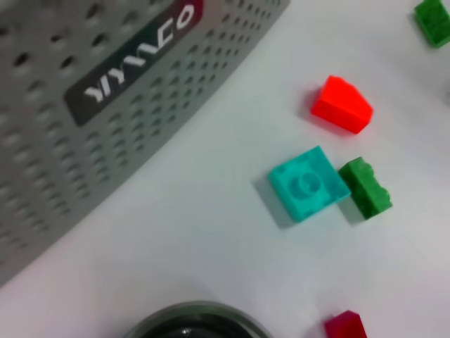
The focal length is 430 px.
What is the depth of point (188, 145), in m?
0.241
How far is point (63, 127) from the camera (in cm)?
12.7
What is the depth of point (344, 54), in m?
0.282
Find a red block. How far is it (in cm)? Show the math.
Pixel: (341, 105)
Endpoints: (321, 93), (370, 118)
Size in the image = sqrt((370 - 321)^2 + (118 - 93)^2) = 55 px
Physical size: about 3.2 cm
Depth = focal length * physical size / size in the image = 430 * 3.2 / 55 = 25.0 cm
